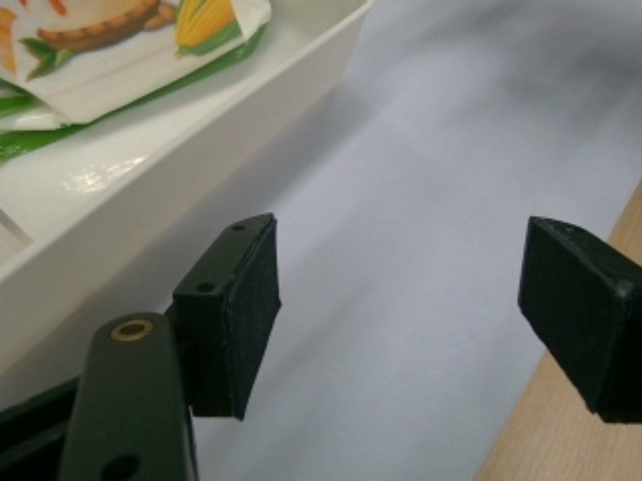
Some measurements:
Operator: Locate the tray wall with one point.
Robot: (181, 163)
